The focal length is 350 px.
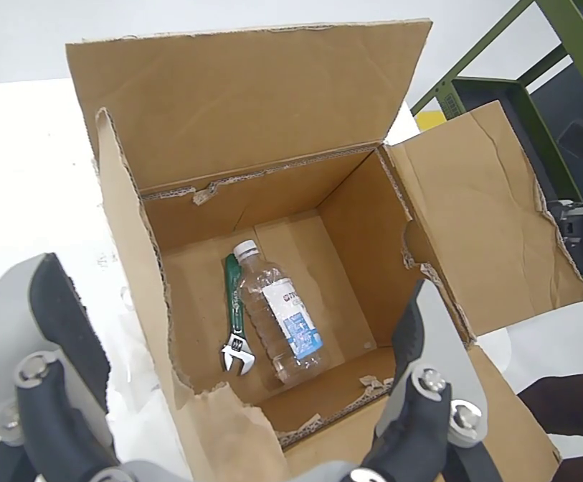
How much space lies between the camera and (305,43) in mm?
263

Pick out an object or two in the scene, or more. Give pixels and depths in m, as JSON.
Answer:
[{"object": "green-handled metal wrench", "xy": [234, 321], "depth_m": 0.426}, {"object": "white cap", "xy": [245, 248], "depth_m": 0.431}]

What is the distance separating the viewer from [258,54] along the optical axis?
24.7 centimetres

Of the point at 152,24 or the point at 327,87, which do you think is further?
the point at 152,24

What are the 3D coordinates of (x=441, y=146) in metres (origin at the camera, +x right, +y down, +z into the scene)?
(0.168, -0.106, 0.416)

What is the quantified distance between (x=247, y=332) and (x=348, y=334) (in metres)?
0.144

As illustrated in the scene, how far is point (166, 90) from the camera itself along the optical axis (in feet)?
0.743

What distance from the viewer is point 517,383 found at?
1.398 metres

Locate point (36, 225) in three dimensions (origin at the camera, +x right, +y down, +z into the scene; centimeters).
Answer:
(-31.1, -2.1, 37.9)

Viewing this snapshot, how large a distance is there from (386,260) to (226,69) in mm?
296

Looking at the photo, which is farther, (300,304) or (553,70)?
(553,70)

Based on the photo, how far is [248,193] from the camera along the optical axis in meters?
0.361

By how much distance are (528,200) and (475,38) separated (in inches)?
89.29

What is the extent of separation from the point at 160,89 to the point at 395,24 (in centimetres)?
20.2

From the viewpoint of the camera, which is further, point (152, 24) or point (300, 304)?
point (152, 24)

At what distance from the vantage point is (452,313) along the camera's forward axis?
14.66 inches

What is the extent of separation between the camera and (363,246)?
47.3 cm

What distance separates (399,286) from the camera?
1.417ft
